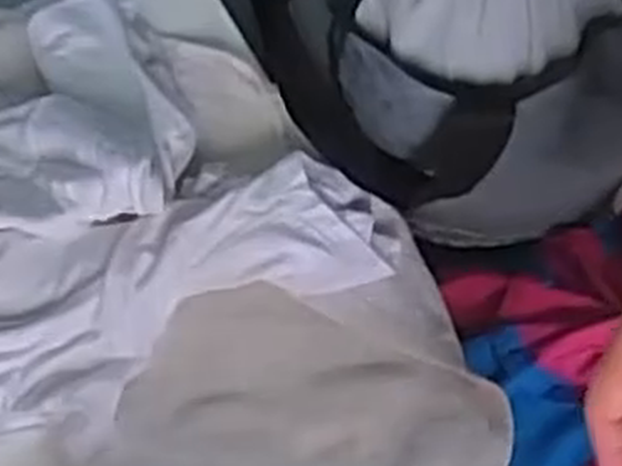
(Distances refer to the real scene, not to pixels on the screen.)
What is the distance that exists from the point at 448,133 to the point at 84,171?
0.24 m

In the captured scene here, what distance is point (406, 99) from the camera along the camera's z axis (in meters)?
0.64

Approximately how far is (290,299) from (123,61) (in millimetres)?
199

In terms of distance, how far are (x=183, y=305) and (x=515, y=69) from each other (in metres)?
0.27

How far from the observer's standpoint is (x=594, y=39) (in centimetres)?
62.3

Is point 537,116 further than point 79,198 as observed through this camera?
No

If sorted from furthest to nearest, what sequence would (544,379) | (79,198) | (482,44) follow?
(544,379) → (79,198) → (482,44)

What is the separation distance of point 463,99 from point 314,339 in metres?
0.22

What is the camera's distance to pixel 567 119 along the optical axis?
2.110 feet

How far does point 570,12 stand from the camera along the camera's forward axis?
2.025ft

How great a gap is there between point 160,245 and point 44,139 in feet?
0.34

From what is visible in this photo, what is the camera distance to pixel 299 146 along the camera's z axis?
2.556 ft

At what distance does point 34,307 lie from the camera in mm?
733

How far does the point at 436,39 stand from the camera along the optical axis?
23.89 inches

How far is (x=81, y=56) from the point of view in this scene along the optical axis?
0.78m

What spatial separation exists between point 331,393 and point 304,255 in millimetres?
92

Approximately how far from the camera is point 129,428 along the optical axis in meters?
0.72

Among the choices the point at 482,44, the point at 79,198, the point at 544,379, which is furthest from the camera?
the point at 544,379

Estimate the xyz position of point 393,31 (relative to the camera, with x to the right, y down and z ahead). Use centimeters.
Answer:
(4.5, -10.8, 61.3)

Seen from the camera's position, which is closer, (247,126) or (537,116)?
(537,116)

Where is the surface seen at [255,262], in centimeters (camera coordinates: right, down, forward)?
(-3.6, 1.9, 73.9)

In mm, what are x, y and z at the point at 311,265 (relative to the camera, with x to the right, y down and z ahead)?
(0, 22, 744)

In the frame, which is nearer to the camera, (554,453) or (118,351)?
(118,351)
